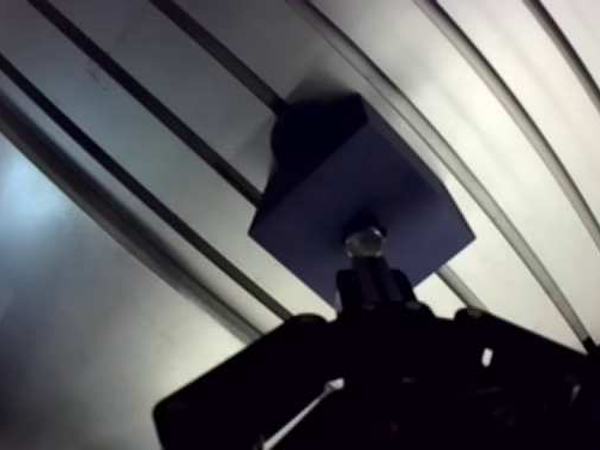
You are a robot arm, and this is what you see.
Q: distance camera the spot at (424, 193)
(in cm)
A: 19.2 cm
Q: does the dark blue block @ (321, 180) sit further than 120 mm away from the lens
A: yes
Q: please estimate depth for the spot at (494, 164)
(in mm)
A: 255 mm
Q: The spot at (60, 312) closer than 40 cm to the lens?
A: yes
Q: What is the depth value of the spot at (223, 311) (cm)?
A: 30.9 cm
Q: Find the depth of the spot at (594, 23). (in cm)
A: 21.1 cm
